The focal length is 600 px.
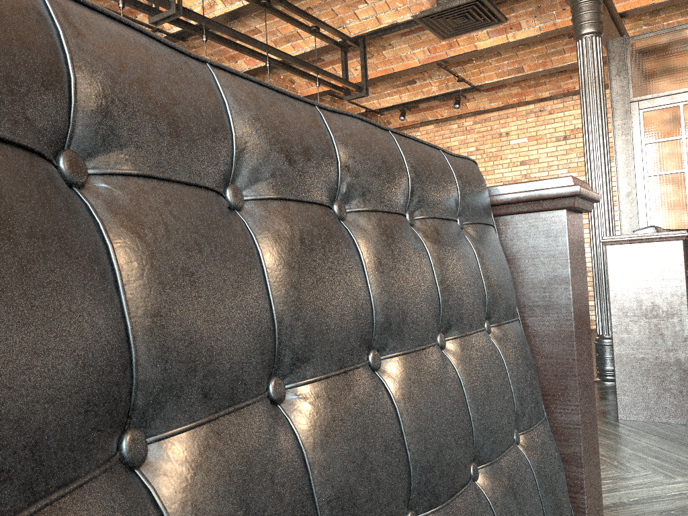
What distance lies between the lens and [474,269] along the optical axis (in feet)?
3.02

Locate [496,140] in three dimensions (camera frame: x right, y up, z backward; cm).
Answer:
(247, 192, -968)

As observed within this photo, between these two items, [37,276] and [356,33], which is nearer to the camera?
[37,276]

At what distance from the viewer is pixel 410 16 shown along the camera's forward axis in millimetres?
5877

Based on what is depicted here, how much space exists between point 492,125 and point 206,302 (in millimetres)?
9886

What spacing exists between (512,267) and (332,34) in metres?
5.70

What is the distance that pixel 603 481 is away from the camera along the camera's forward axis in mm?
2703

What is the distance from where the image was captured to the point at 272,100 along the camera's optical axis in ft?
1.99

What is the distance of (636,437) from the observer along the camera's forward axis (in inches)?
131

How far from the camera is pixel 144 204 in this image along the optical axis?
1.32 feet

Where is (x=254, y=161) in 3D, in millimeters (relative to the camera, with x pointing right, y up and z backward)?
(-83, 89, -553)

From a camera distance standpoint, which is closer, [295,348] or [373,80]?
[295,348]

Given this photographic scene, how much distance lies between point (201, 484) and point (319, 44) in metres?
6.55

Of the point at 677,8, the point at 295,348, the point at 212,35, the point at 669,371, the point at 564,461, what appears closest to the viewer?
the point at 295,348

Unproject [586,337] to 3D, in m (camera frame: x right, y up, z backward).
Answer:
(0.46, -0.15, -1.14)

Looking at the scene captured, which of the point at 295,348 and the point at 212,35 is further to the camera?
the point at 212,35

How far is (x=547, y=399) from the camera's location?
109cm

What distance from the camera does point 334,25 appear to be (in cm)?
617

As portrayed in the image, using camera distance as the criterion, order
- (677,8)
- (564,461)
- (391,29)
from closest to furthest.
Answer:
(564,461) → (391,29) → (677,8)

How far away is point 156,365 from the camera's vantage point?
14.5 inches

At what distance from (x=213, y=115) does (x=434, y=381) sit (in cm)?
40

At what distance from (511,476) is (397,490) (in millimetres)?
305

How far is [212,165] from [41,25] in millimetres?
171
